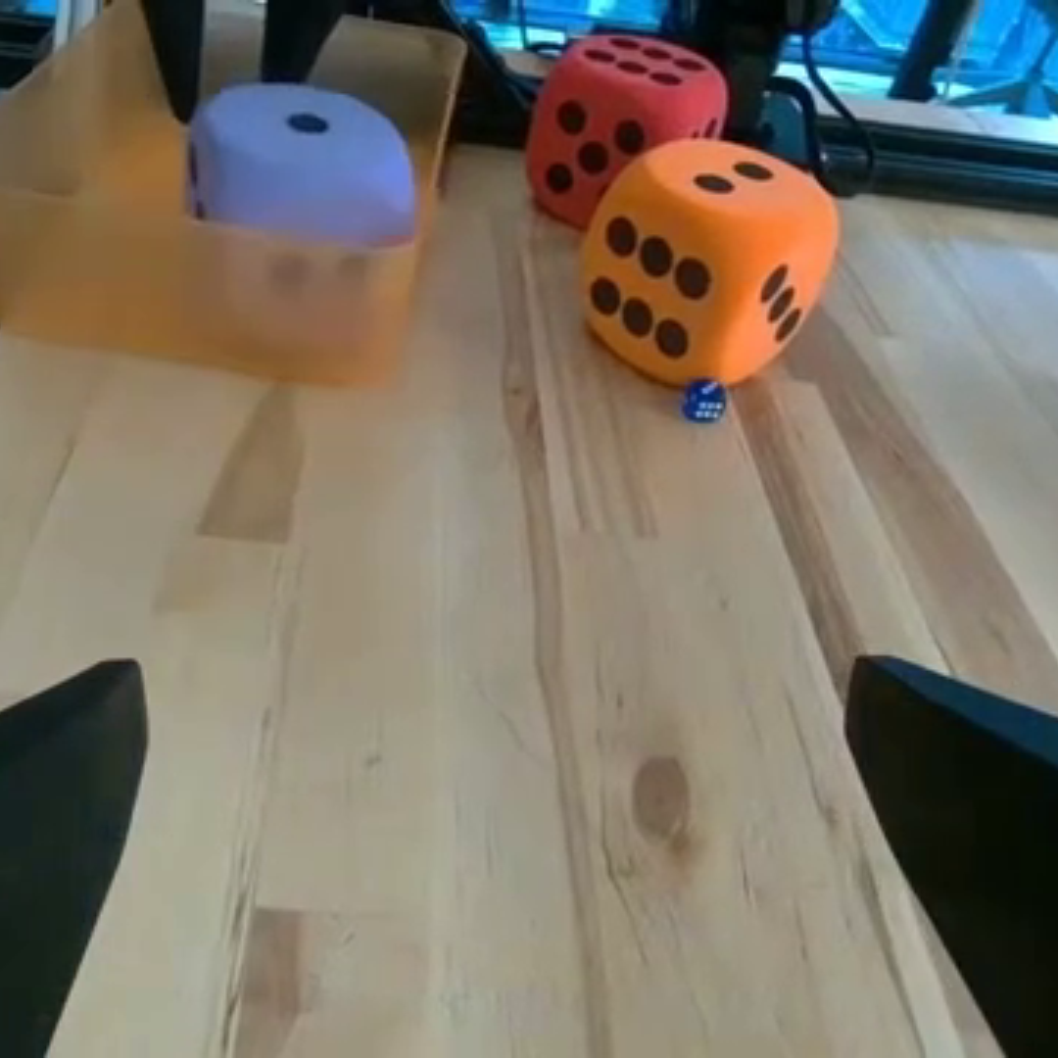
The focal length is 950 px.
the orange die located at column 712, row 236, width
Options: 152 millimetres | 100 millimetres
100 millimetres

For this image, determine the depth of the purple die located at column 301, row 171.
Options: 207 millimetres | 122 millimetres | 353 millimetres | 602 millimetres
353 millimetres

width check, the purple die located at column 301, row 171 vs 170 millimetres: is it wider
Options: No | Yes
No

